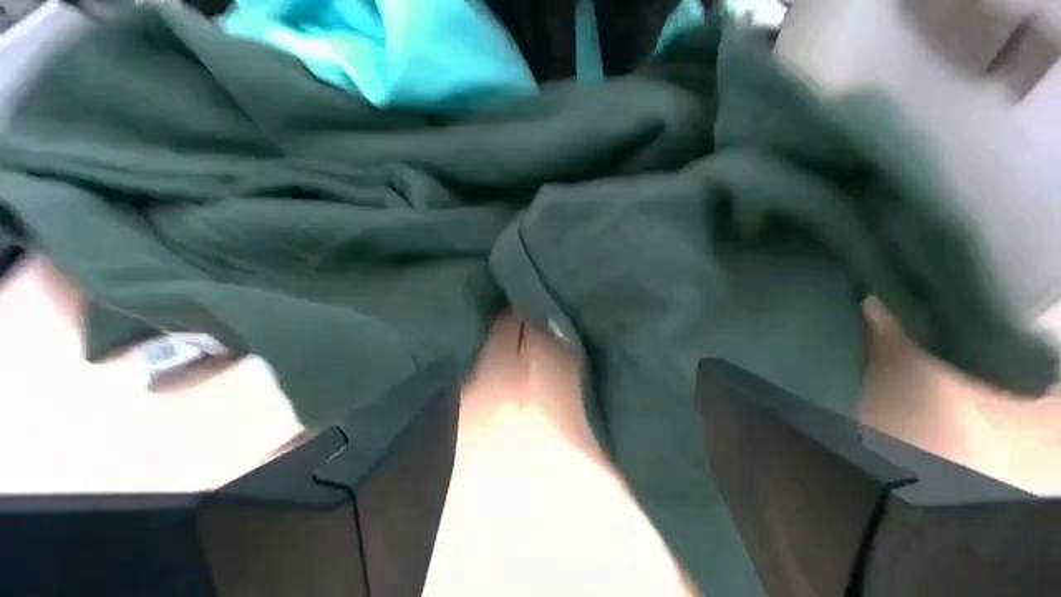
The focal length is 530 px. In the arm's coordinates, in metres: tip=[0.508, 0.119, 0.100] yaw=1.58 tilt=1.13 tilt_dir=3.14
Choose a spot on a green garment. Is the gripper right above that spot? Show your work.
Green garment: at (415, 232)
Where the gripper would land: (544, 560)
Error right in the image ≈ -0.059 m
Error up in the image ≈ 0.127 m
Image right, in the arm's axes = (cos(yaw), sin(yaw)) = (cos(1.58), sin(1.58)) = (-0.009, 1.000)
Image up, in the arm's axes = (-sin(yaw), cos(yaw)) = (-1.000, -0.009)
Move = error right × image right + error up × image up = -0.059 × (-0.009, 1.000) + 0.127 × (-1.000, -0.009) = (-0.126, -0.060) m
Goal = tip + move = (0.508, 0.119) + (-0.126, -0.060) = (0.382, 0.059) m
Length of the move = √((-0.126)² + (-0.060)²) = 0.140 m
Lined up (within 0.02 m)? 0.140 ≥ 0.02, so no
